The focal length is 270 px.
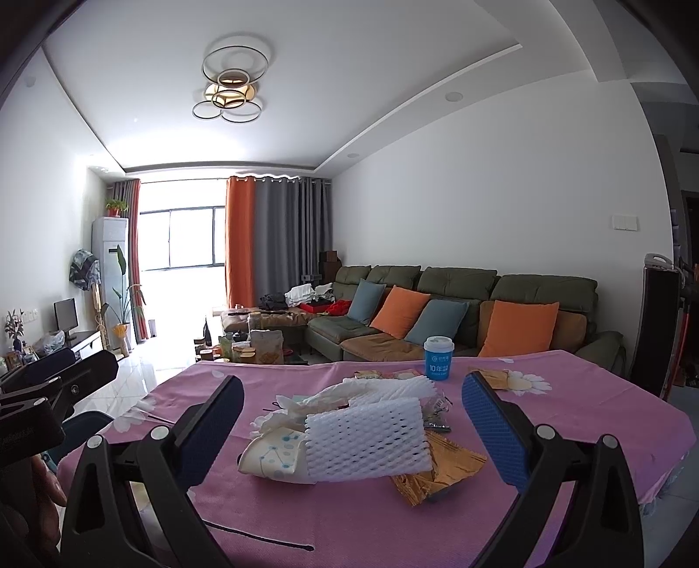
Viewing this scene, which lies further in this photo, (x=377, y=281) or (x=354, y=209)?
(x=354, y=209)

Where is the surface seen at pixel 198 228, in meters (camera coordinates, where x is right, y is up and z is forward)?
(-2.434, 1.195, 3.666)

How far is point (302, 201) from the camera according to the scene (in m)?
3.928

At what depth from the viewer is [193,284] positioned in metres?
3.770

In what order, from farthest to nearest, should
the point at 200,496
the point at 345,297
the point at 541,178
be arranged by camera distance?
1. the point at 345,297
2. the point at 541,178
3. the point at 200,496

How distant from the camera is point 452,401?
396 mm

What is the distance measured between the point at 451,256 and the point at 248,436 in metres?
2.151

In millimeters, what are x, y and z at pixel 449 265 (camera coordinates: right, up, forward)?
(825, 326, 2168)

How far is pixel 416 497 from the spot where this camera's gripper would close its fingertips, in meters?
0.159

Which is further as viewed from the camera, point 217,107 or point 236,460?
point 217,107

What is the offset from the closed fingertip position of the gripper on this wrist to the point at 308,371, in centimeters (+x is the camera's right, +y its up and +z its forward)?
(-9.1, -10.4, 41.2)

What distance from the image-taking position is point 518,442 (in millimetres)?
64

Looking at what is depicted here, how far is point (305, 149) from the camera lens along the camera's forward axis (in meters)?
2.961

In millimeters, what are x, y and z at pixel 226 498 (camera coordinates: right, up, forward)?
(-125, -193, 192)

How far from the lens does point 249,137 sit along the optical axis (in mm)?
2404

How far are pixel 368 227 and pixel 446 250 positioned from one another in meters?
1.318

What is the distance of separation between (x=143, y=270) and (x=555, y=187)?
5.048m

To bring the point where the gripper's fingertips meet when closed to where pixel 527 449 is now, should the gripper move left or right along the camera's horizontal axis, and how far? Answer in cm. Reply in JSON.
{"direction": "right", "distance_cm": 5.2}

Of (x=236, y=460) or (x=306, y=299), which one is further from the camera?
(x=306, y=299)

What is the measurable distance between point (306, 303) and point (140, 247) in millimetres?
2704

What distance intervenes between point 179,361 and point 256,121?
8.683 feet

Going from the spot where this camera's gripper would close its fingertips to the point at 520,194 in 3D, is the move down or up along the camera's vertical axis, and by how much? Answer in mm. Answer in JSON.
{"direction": "up", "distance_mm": 804}

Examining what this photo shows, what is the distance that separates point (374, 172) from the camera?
3.050 metres

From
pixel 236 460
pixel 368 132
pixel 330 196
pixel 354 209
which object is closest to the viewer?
pixel 236 460

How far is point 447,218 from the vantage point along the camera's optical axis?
2.143 m

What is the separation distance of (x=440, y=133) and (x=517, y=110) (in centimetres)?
85.7

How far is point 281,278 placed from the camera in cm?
393.5
